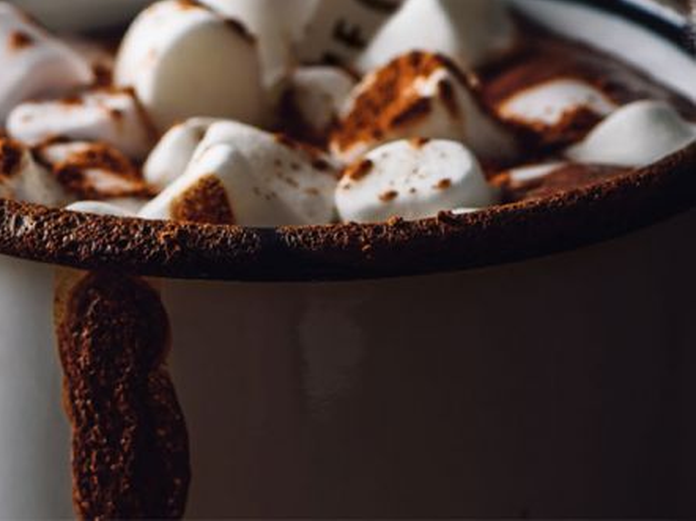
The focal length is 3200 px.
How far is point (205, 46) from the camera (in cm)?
30.0
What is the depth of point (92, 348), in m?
0.27
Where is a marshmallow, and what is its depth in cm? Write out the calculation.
Position in the image: (248, 181)
Endpoints: (142, 208), (334, 180)
Span in the image = sqrt((334 - 142)^2 + (208 - 180)^2) = 194 px
Real span ≈ 1.7 cm
Depth = focal length * real span / span in the image = 3200 * 1.7 / 194 = 28.0 cm
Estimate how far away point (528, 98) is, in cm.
30.5
